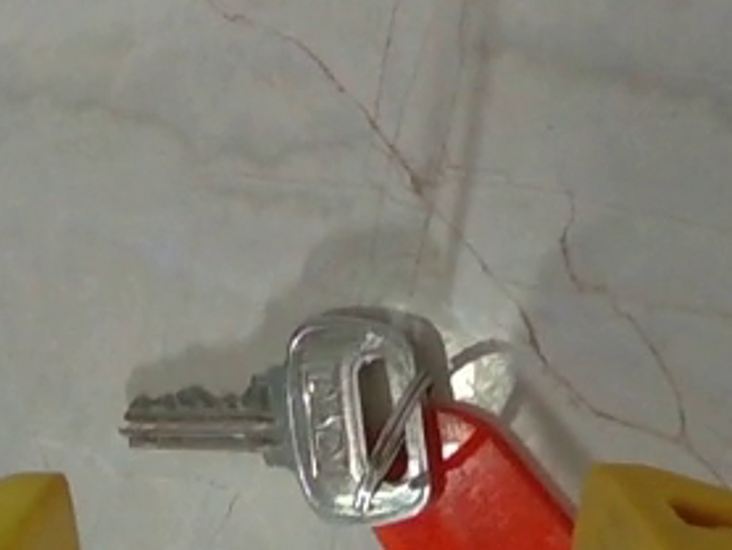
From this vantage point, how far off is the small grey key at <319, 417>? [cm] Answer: About 13.5 cm from the camera.
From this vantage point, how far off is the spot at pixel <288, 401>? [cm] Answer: About 13.8 cm from the camera.
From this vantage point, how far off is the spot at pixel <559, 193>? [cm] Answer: About 11.6 cm from the camera.
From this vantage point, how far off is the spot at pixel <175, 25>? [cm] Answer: About 14.2 cm from the camera.
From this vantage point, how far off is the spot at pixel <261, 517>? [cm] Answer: About 14.5 cm from the camera.
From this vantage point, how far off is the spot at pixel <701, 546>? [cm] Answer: About 7.8 cm from the camera.
